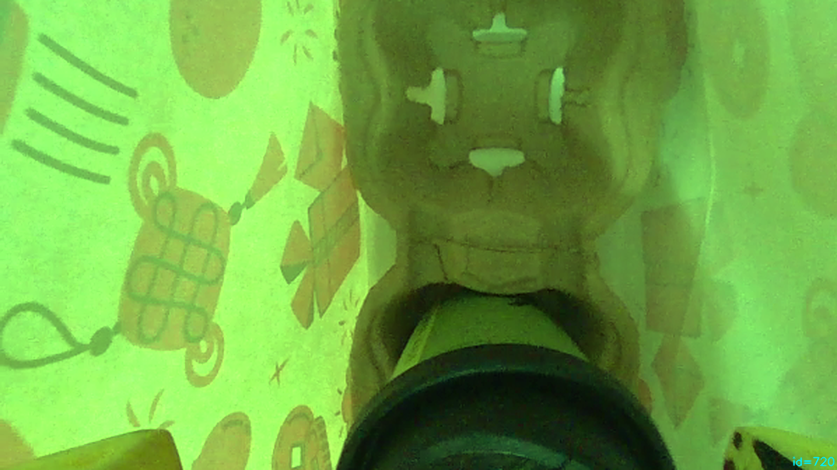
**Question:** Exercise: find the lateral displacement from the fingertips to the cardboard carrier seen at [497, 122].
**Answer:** right: 0.021 meters

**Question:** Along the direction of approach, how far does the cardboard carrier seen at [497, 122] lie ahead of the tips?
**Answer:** 0.159 meters

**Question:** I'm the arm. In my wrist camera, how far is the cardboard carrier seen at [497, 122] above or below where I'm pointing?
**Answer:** up: 0.019 meters

